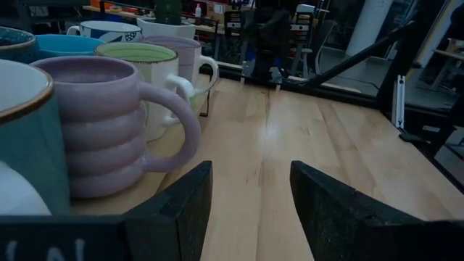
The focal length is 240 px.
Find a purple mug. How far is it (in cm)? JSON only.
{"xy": [102, 90], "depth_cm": 16.0}
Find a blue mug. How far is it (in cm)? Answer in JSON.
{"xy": [56, 44], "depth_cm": 29.2}
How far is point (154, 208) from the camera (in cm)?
6.3
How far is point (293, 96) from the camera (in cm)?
68.3
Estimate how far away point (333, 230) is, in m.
0.070
